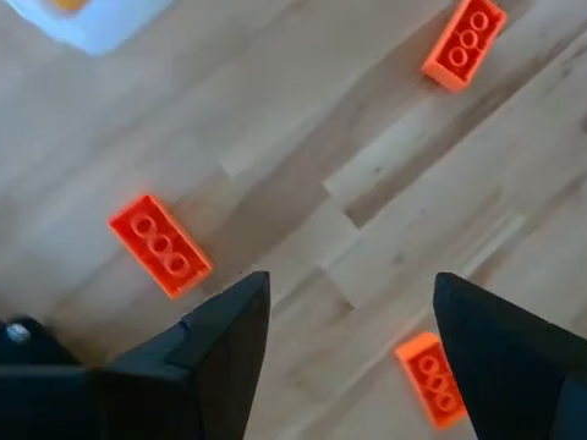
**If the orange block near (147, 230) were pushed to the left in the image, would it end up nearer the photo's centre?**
no

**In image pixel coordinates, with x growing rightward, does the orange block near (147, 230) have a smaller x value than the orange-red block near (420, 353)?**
yes

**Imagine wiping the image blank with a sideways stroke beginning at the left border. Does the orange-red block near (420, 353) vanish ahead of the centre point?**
no

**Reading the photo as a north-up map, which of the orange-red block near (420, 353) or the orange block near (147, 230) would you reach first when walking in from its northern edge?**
the orange block

